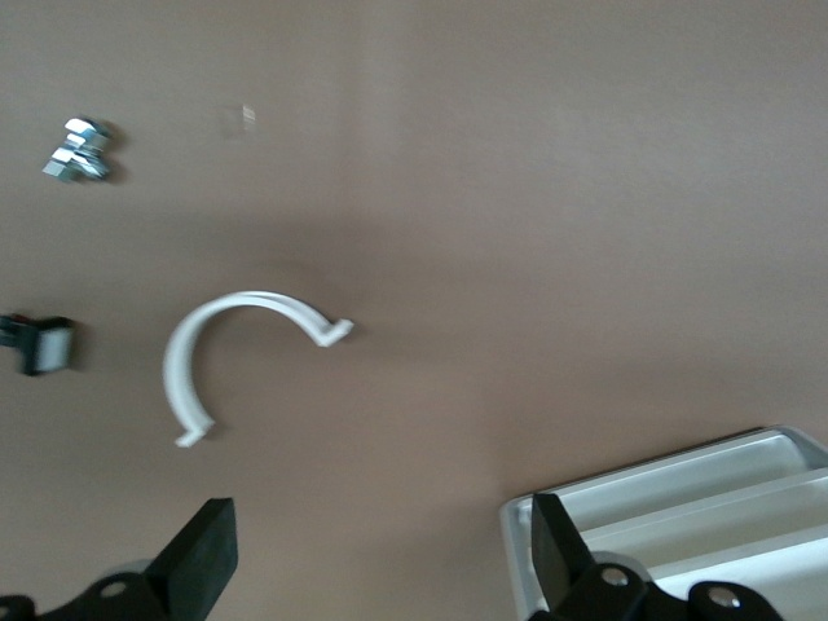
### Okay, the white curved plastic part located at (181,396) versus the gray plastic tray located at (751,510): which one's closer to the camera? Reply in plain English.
Between the white curved plastic part located at (181,396) and the gray plastic tray located at (751,510), the one more in the foreground is the gray plastic tray.

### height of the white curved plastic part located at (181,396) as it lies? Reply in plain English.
As it sits, the white curved plastic part located at (181,396) is 0.8 in tall.

